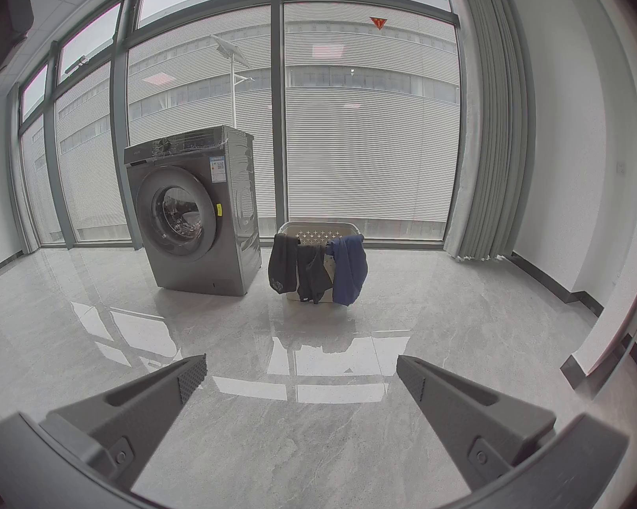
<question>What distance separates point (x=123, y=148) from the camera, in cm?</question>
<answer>~120.7 cm.</answer>
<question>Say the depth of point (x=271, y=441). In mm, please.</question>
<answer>~434 mm.</answer>
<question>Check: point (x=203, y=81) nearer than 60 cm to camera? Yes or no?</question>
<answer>No.</answer>
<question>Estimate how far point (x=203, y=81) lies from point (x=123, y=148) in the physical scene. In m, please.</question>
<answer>~0.943 m.</answer>
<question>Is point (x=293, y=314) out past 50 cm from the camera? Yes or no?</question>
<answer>Yes.</answer>
